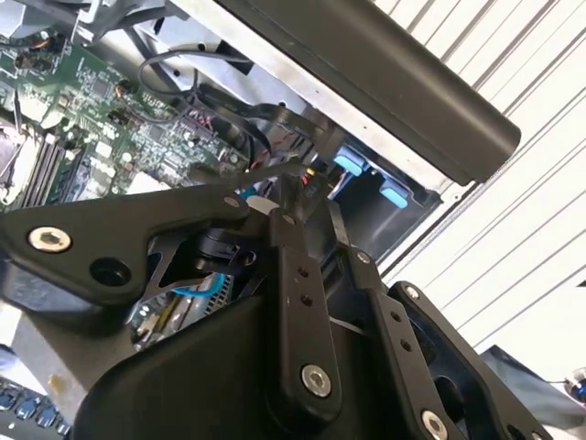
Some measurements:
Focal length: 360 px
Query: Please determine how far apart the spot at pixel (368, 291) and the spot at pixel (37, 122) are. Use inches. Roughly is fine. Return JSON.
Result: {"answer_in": 15}
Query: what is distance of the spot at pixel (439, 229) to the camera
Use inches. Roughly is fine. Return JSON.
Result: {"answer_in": 15}
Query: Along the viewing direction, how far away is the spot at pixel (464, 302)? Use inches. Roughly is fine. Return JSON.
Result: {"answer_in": 17}
